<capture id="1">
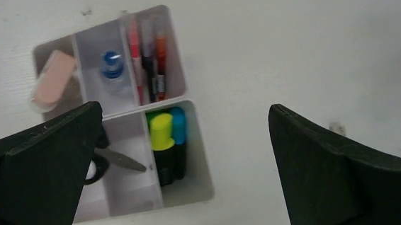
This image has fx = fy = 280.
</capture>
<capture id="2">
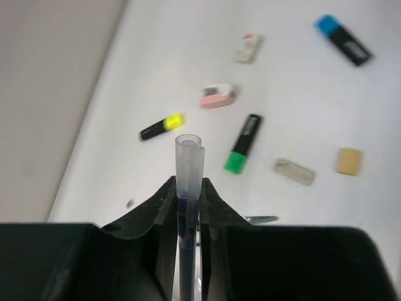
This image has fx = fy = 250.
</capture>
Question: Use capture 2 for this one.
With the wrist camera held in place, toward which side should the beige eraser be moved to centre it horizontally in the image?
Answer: left

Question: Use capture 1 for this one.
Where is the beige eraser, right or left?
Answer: left

